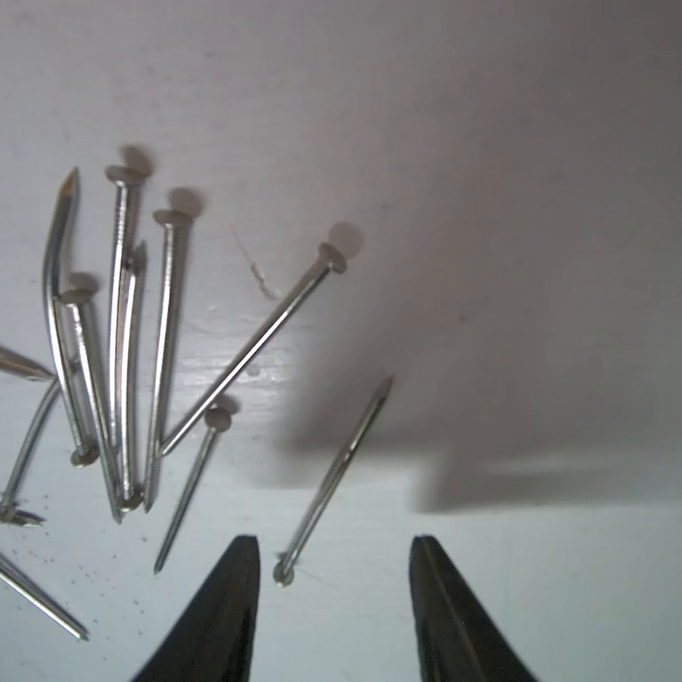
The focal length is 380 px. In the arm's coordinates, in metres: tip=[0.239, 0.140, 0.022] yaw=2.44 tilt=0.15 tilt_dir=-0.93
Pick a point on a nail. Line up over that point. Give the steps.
Nail: at (283, 569)
Spot straight below the gripper: (342, 507)
Error right in the image ≈ -0.019 m
Error up in the image ≈ -0.028 m
Image right, in the arm's axes = (cos(yaw), sin(yaw)) = (cos(2.44), sin(2.44)) = (-0.764, 0.645)
Image up, in the arm's axes = (-sin(yaw), cos(yaw)) = (-0.645, -0.764)
Move = error right × image right + error up × image up = -0.019 × (-0.764, 0.645) + (-0.028) × (-0.645, -0.764) = (0.033, 0.009) m
Target = tip + move = (0.239, 0.140) + (0.033, 0.009) = (0.272, 0.149) m
Distance to move = √(0.033² + 0.009²) = 0.034 m
Lined up before the move (within 0.02 m)? 0.034 ≥ 0.02, so no
